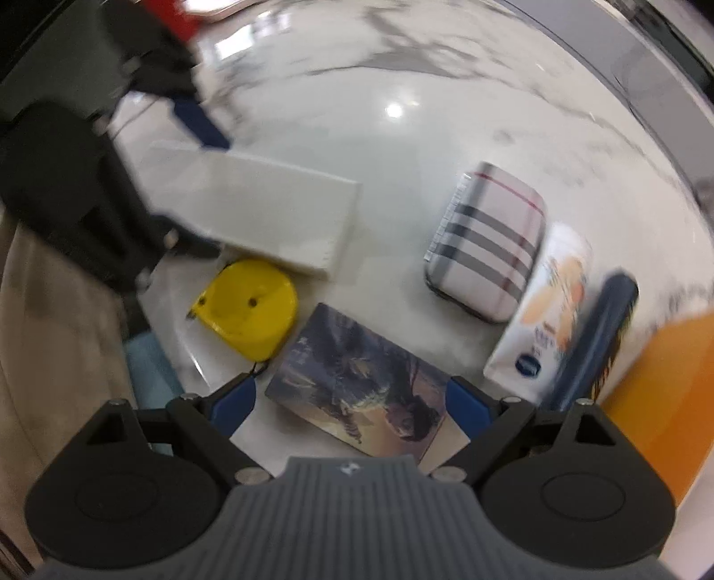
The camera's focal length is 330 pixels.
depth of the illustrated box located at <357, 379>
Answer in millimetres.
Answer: Approximately 133 millimetres
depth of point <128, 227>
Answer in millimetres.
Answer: Approximately 109 millimetres
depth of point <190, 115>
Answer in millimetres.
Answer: Approximately 155 millimetres
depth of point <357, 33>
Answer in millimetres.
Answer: Approximately 260 millimetres
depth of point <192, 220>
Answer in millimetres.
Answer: Approximately 158 millimetres
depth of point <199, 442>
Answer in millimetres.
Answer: Approximately 66 millimetres
